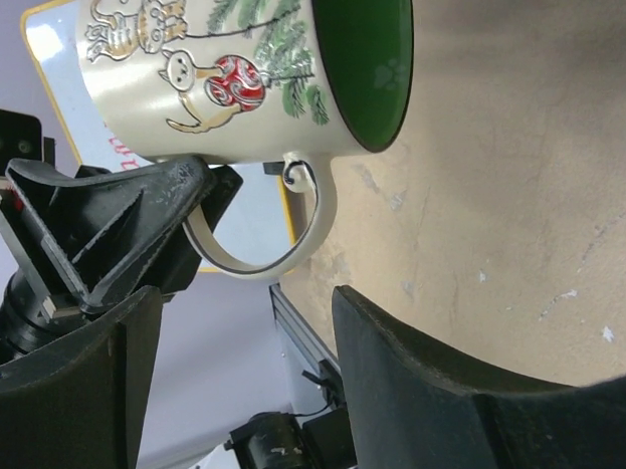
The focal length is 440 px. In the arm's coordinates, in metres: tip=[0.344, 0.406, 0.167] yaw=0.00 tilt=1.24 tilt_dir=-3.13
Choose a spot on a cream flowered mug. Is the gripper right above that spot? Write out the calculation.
Cream flowered mug: at (229, 80)
Spot straight below the gripper: (588, 191)
Error right in the picture ≈ -0.052 m
Error up in the picture ≈ 0.047 m
Picture right, in the arm's axes = (cos(yaw), sin(yaw)) = (cos(0.00), sin(0.00)) = (1.000, 0.000)
Picture up, in the arm's axes = (-sin(yaw), cos(yaw)) = (0.000, 1.000)
Move = error right × picture right + error up × picture up = -0.052 × (1.000, 0.000) + 0.047 × (0.000, 1.000) = (-0.052, 0.047) m
New position = tip + move = (0.344, 0.406) + (-0.052, 0.047) = (0.292, 0.453) m
Distance to move = √((-0.052)² + 0.047²) = 0.070 m
Lined up (within 0.02 m)? 0.070 ≥ 0.02, so no
